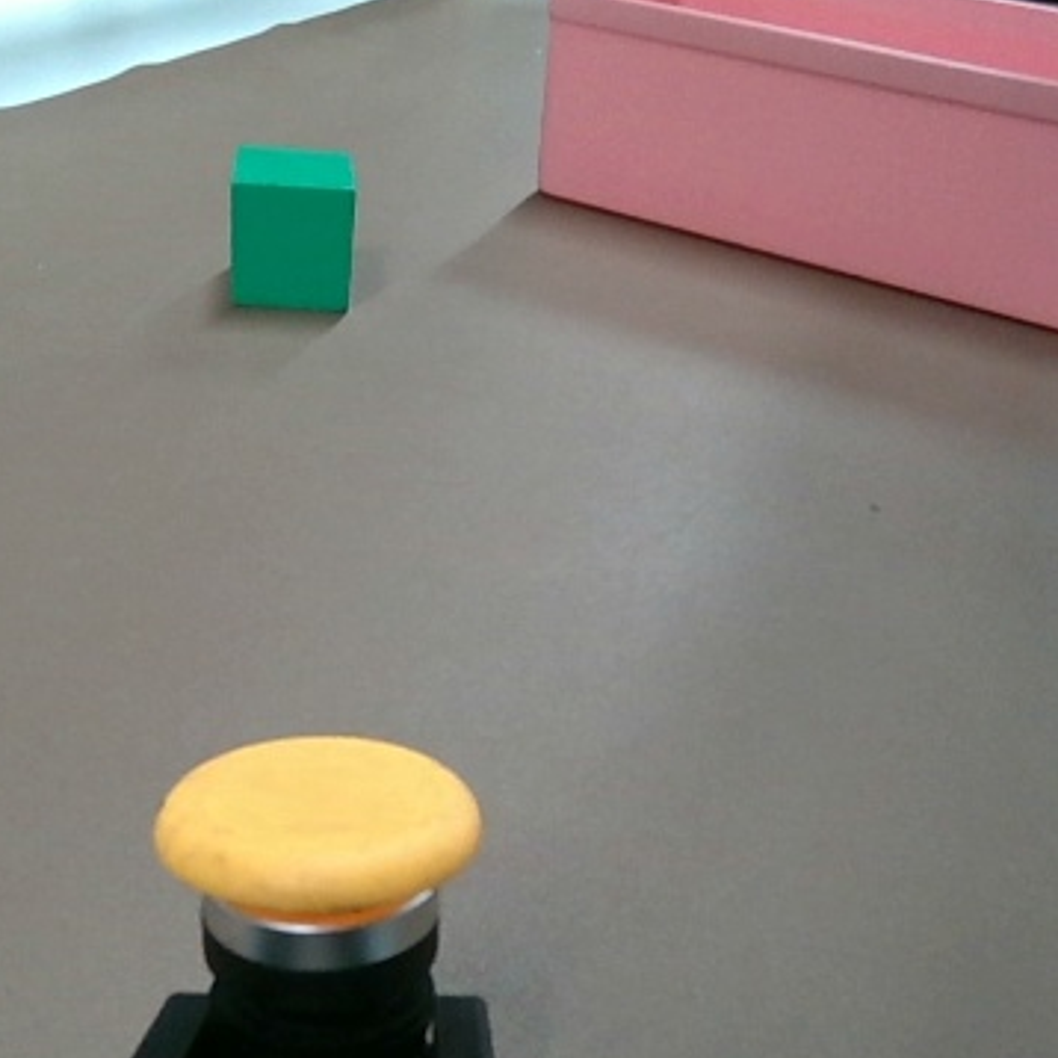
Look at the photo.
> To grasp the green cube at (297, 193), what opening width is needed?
1.9 in
